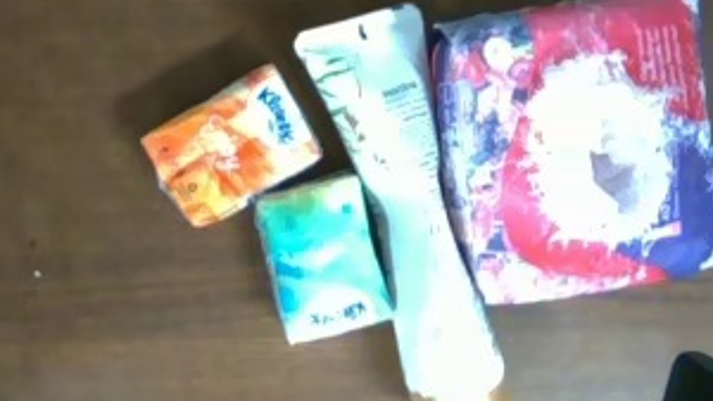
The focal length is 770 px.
How far does the spot at [77, 364] lie from the point of view of this shot? Answer in cm. Tell me briefly.
Answer:
Roughly 39.5 cm from the viewpoint.
Say the depth of the spot at [650, 107]. Answer in cm. Tell me briefly.
Answer:
Roughly 35.4 cm from the viewpoint.
Is the spot at [81, 333] less than 70 cm away from where the picture was taken?
Answer:
Yep.
Depth estimate for the spot at [550, 345], please. Answer in cm. Tell me briefly.
Answer:
About 42.5 cm from the camera.
Work out how far the spot at [597, 86] is from the camera's viewpoint. Answer in cm. Answer in a sentence.
Answer:
The depth is 35.0 cm.
depth of the spot at [91, 257]
Answer in cm. Tell me briefly.
Answer:
39.0 cm.
Depth reading at the spot at [476, 231]? Answer in cm. Tell me briefly.
Answer:
Roughly 35.7 cm from the viewpoint.
